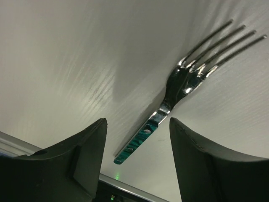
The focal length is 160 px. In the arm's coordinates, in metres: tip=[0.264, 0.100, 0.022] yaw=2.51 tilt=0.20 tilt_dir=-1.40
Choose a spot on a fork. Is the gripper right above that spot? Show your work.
Fork: pixel (180, 84)
Where the gripper would land: (139, 113)
Offset right in the image ≈ 0.033 m
Offset up in the image ≈ 0.040 m
Image right, in the arm's axes = (cos(yaw), sin(yaw)) = (cos(2.51), sin(2.51)) = (-0.807, 0.590)
Image up, in the arm's axes = (-sin(yaw), cos(yaw)) = (-0.590, -0.807)
Move = offset right · image right + offset up · image up = 0.033 · (-0.807, 0.590) + 0.040 · (-0.590, -0.807) = (-0.050, -0.013) m
Target = tip + move = (0.264, 0.100) + (-0.050, -0.013) = (0.214, 0.087) m
Length of the move = √((-0.050)² + (-0.013)²) = 0.052 m
Lined up (within 0.02 m)? 0.052 ≥ 0.02, so no
